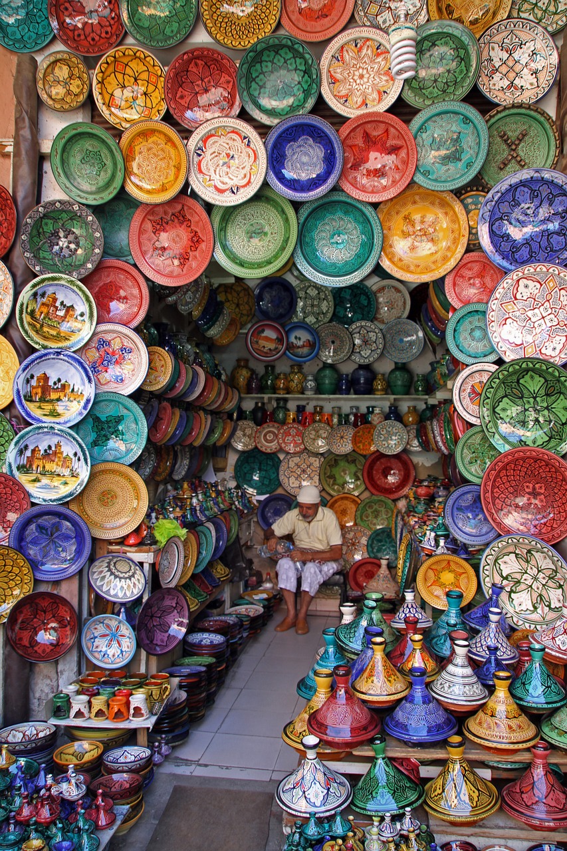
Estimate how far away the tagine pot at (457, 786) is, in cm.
177.2
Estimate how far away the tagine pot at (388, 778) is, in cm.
179.0
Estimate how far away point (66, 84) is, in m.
2.830
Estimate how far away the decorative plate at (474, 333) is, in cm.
293.2
